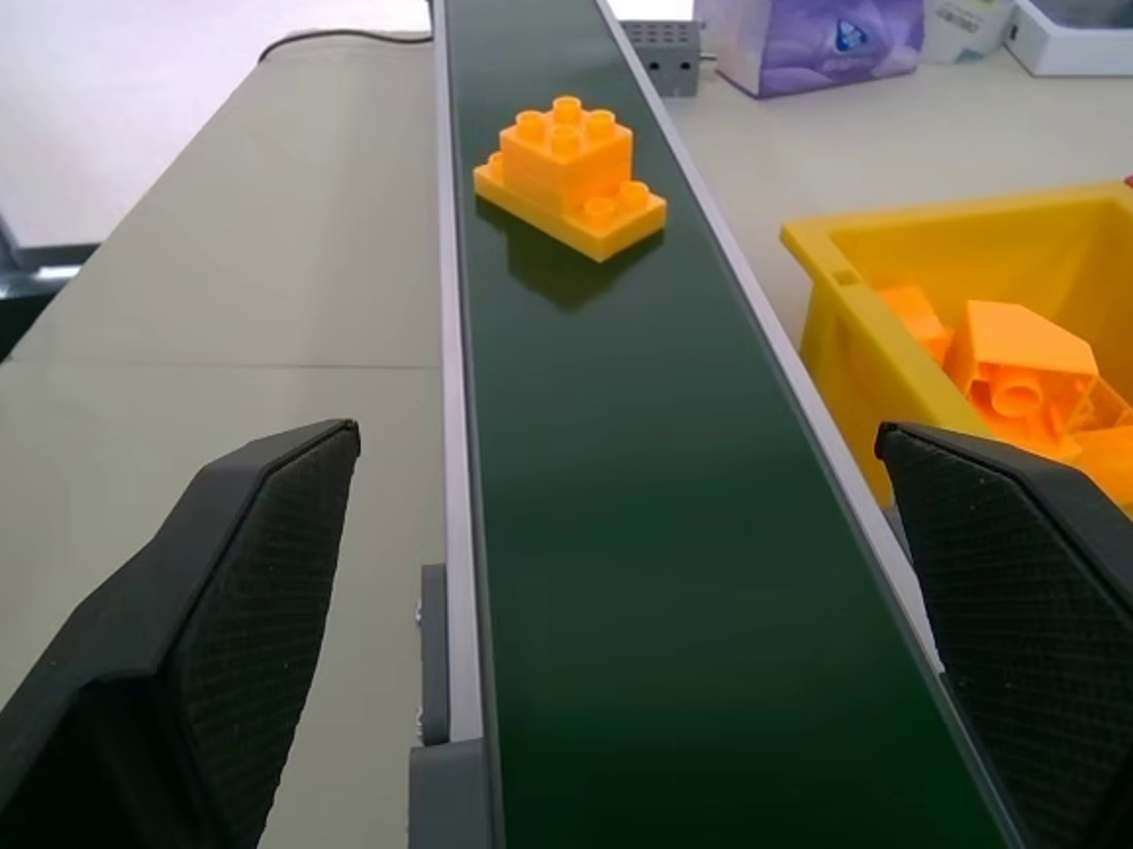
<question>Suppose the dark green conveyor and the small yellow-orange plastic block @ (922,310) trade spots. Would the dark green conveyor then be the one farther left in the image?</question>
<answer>no</answer>
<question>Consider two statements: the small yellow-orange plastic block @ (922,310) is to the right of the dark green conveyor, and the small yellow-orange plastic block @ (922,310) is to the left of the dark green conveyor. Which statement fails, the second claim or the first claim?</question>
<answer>the second claim</answer>
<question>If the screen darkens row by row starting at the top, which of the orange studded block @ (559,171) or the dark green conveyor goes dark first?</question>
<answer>the orange studded block</answer>
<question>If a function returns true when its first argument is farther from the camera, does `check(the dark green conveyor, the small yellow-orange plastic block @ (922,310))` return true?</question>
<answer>no</answer>
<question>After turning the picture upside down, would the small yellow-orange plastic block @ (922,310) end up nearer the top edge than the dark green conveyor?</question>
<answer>no</answer>
